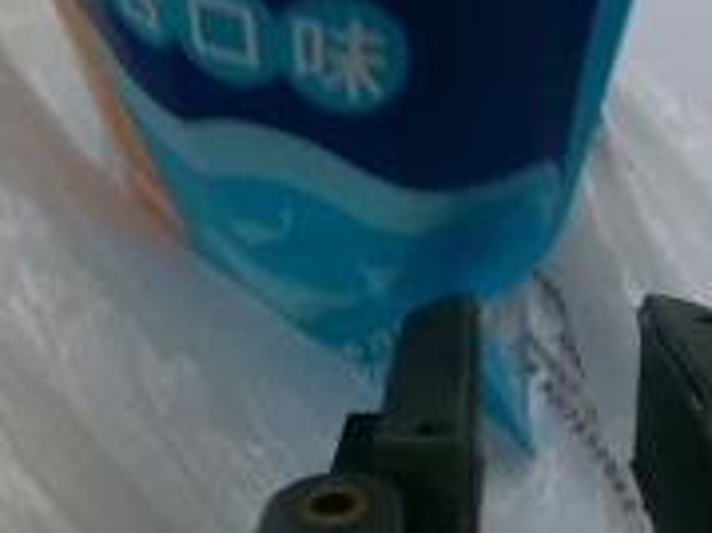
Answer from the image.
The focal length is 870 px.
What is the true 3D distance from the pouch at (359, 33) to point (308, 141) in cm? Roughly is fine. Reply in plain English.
The straight-line distance between the pouch at (359, 33) and point (308, 141) is 2 cm.

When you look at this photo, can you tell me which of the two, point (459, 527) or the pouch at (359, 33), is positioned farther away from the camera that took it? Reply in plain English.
Measured from the camera, the farther of point (459, 527) and the pouch at (359, 33) is the pouch at (359, 33).

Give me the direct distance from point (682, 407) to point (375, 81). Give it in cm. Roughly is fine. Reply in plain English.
The estimated distance from point (375, 81) to point (682, 407) is 5 cm.

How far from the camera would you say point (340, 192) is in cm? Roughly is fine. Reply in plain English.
Relative to the camera, point (340, 192) sits at a depth of 12 cm.

